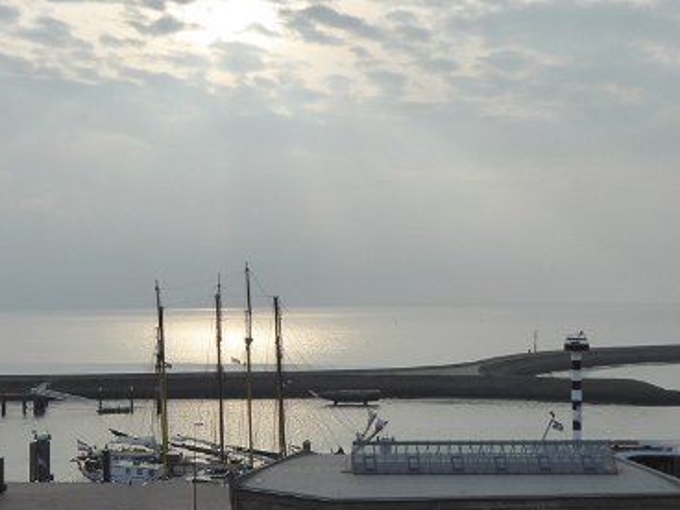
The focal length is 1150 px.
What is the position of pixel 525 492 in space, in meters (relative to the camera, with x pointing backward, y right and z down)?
(-46.05, 7.38, 9.51)

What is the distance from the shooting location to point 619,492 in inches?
1797

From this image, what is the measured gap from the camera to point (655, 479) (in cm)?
4899

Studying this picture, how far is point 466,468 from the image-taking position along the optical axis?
50496 millimetres

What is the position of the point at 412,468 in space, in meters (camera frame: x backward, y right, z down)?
(-50.36, 3.18, 9.38)

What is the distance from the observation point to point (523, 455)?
51.4 metres

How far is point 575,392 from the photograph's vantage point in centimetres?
6756

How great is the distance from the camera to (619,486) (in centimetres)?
4697

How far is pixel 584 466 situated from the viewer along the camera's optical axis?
50.5m

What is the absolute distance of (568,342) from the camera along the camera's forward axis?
72.4m

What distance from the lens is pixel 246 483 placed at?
48.0 metres
